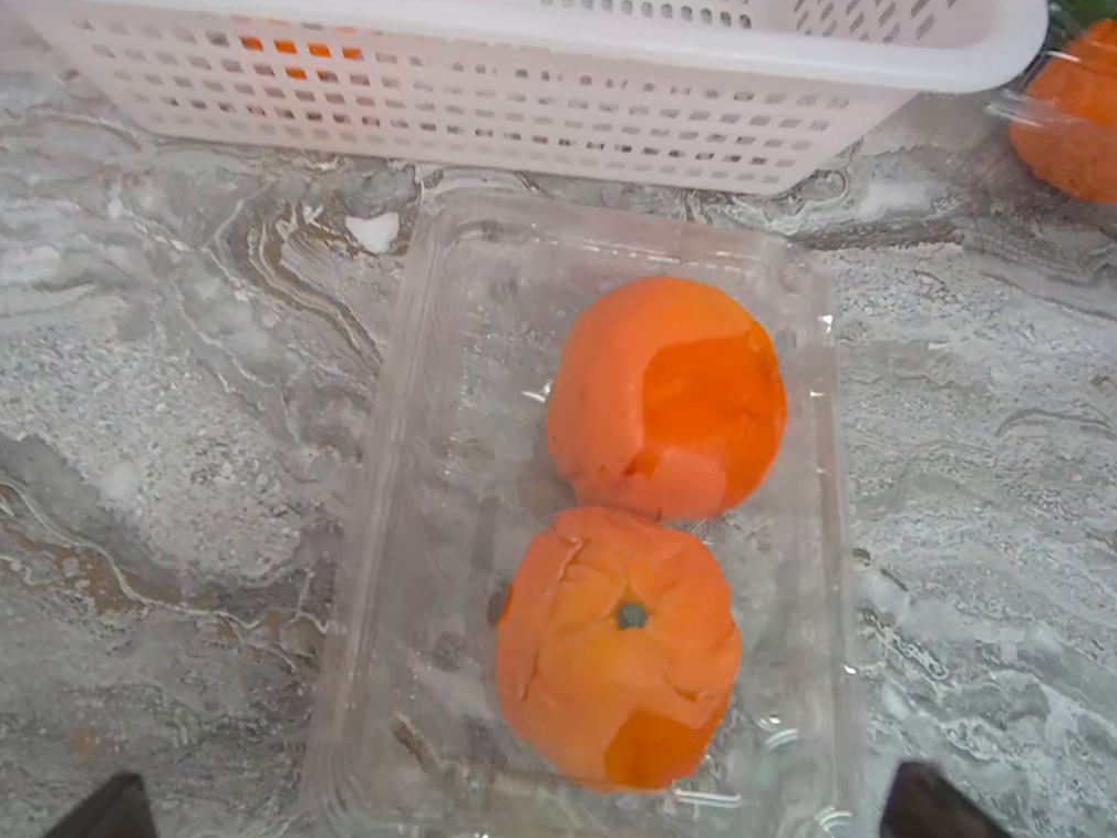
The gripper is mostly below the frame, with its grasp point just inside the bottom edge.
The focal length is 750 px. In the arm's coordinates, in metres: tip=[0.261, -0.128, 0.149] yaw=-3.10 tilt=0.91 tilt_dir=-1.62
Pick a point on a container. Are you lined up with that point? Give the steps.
Container: pixel (423, 782)
Going straight down, the gripper lands at: (466, 770)
Error right in the image ≈ -0.013 m
Error up in the image ≈ -0.003 m
Image right, in the arm's axes = (cos(yaw), sin(yaw)) = (cos(-3.10), sin(-3.10)) = (-0.999, -0.042)
Image up, in the arm's axes = (-sin(yaw), cos(yaw)) = (0.042, -0.999)
Move = error right × image right + error up × image up = -0.013 × (-0.999, -0.042) + (-0.003) × (0.042, -0.999) = (0.013, 0.004) m
Goal = tip + move = (0.261, -0.128) + (0.013, 0.004) = (0.274, -0.124) m
Length of the move = √(0.013² + 0.004²) = 0.014 m
Lined up (within 0.02 m)? 0.014 < 0.02, so yes
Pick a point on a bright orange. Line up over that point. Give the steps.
Bright orange: pixel (614, 633)
Going straight down, the gripper lands at: (466, 770)
Error right in the image ≈ 0.032 m
Error up in the image ≈ 0.030 m
Image right, in the arm's axes = (cos(yaw), sin(yaw)) = (cos(-3.10), sin(-3.10)) = (-0.999, -0.042)
Image up, in the arm's axes = (-sin(yaw), cos(yaw)) = (0.042, -0.999)
Move = error right × image right + error up × image up = 0.032 × (-0.999, -0.042) + 0.030 × (0.042, -0.999) = (-0.031, -0.031) m
Goal = tip + move = (0.261, -0.128) + (-0.031, -0.031) = (0.230, -0.159) m
Length of the move = √((-0.031)² + (-0.031)²) = 0.044 m
Lined up before the move (within 0.02 m)? 0.044 ≥ 0.02, so no
